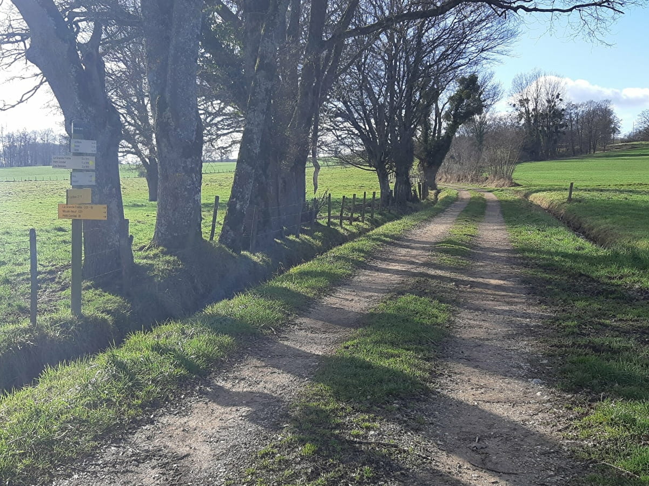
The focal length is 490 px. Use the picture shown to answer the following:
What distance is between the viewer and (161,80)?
425 inches

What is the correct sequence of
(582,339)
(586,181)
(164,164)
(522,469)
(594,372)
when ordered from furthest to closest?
(586,181)
(164,164)
(582,339)
(594,372)
(522,469)

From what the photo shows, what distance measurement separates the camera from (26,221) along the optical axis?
21418 millimetres

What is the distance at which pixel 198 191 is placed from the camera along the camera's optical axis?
11492 millimetres

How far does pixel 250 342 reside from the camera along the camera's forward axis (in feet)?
20.9

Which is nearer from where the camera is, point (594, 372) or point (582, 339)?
point (594, 372)

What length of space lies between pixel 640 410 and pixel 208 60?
1530cm

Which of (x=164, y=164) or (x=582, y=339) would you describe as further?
(x=164, y=164)

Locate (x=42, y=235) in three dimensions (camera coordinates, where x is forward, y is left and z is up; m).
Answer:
(16.32, 9.57, 0.25)

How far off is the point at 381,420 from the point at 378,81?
81.4 feet

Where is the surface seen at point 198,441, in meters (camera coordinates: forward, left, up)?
(4.00, 1.03, -1.64)

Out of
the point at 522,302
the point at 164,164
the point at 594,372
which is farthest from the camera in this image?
the point at 164,164

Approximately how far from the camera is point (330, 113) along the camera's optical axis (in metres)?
25.7

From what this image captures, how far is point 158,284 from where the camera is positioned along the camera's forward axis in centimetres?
933

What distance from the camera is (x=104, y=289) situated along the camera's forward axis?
9.09 m

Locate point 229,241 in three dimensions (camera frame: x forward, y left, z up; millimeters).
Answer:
(12528, 2441, 48)

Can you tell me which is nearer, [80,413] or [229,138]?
[80,413]

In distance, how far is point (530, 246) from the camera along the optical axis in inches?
581

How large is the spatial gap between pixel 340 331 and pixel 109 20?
32.2ft

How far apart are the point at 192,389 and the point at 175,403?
33 cm

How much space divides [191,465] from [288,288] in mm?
5550

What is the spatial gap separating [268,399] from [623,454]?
2.95m

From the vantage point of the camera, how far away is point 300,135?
15.9 m
